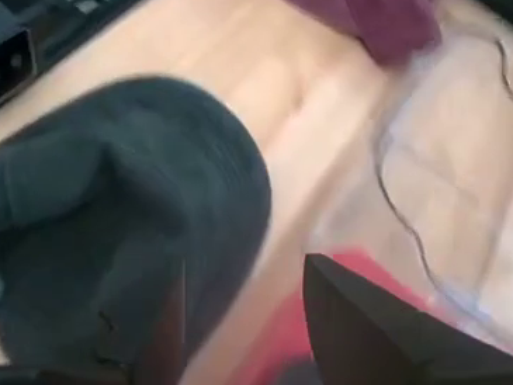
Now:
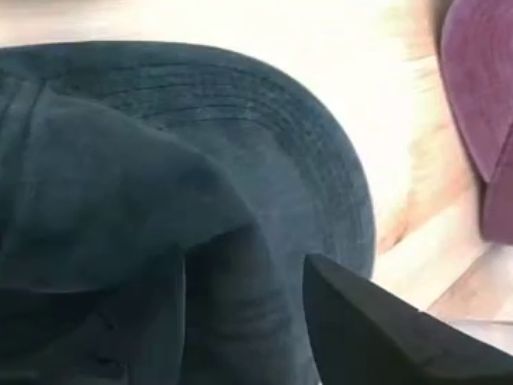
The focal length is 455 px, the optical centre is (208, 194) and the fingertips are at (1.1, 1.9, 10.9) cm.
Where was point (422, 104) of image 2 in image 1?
[271, 18]
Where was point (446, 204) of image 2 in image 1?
[333, 64]
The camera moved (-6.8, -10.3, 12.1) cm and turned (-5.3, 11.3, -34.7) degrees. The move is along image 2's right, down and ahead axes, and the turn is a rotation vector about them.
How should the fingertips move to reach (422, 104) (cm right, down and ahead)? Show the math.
In image 1: (271, 18)
Lens distortion: small
Without the rotation = (271, 18) rotated by (5.3, -11.3, 34.7) degrees = (289, 19)
Shift in x = 289 − 422 = -133 px
Pixels from centre = 289 − 208 = 81 px
Depth = (focal length × move right − pixels from centre × move ahead) ÷ shift = (455 × (-6.8) − 81 × 12.1) ÷ (-133) = (-3094 − 980.1) ÷ (-133) = -4074.1 ÷ (-133) = 30.6 cm
Right of the camera = (x − centre x) × depth ÷ focal length = (422 − 208) × 30.6 ÷ 455 = 14.4 cm
Down from the camera = (y − centre y) × depth ÷ focal length = (104 − 194) × 30.6 ÷ 455 = -6.1 cm
Offset = (right, down, depth) − fingertips = (14.4, -6.1, 30.6) − (1.1, 1.9, 10.9) = (13.3, -8.0, 19.7) cm
If I closed now, would that point be between the fingertips? no
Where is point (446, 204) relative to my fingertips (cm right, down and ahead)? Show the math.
In image 1: (333, 64)
Lens distortion: small
Without the rotation = (333, 64) rotated by (5.3, -11.3, 34.7) degrees = (309, 94)
Shift in x = 309 − 446 = -137 px
Pixels from centre = 309 − 208 = 101 px
Depth = (focal length × move right − pixels from centre × move ahead) ÷ shift = (455 × (-6.8) − 101 × 12.1) ÷ (-137) = (-3094 − 1222.1) ÷ (-137) = -4316.1 ÷ (-137) = 31.5 cm
Right of the camera = (x − centre x) × depth ÷ focal length = (446 − 208) × 31.5 ÷ 455 = 16.5 cm
Down from the camera = (y − centre y) × depth ÷ focal length = (204 − 194) × 31.5 ÷ 455 = 0.7 cm
Offset = (right, down, depth) − fingertips = (16.5, 0.7, 31.5) − (1.1, 1.9, 10.9) = (15.4, -1.2, 20.6) cm
If I closed now, would that point be between the fingertips? no
